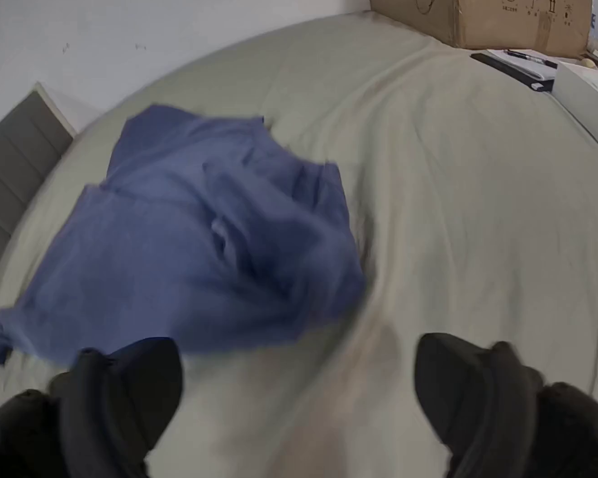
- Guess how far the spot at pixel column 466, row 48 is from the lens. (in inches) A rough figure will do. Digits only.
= 14
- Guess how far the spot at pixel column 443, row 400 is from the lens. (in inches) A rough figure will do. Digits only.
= 3
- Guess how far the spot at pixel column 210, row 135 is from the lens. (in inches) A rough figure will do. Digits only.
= 13
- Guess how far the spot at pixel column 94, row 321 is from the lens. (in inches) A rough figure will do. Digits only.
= 8
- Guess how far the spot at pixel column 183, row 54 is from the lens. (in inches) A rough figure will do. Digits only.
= 31
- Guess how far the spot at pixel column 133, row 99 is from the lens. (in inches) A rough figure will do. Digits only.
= 30
